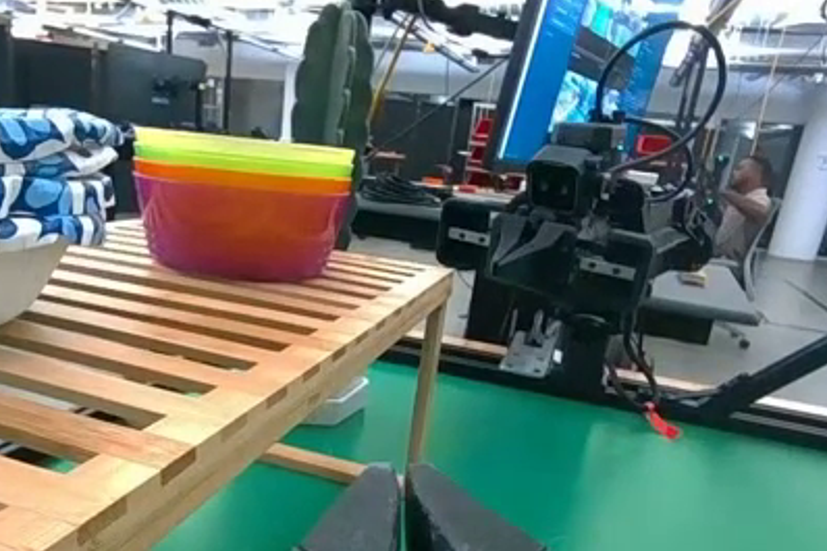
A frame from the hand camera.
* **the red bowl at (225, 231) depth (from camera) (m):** 0.328
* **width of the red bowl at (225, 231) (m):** 0.046
